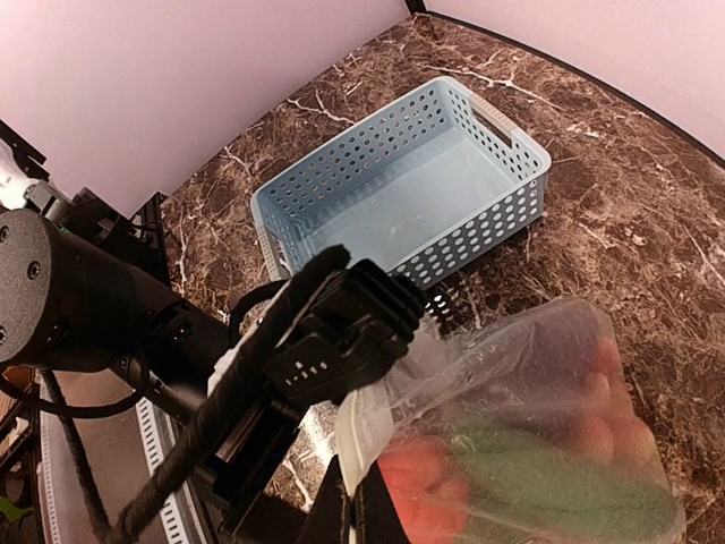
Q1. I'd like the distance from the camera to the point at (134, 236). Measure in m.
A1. About 0.215 m

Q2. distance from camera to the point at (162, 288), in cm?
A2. About 18.7 cm

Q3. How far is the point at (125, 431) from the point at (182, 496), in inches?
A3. About 6.7 in

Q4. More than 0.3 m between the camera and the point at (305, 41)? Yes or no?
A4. Yes

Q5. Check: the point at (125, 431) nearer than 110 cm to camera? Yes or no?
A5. Yes

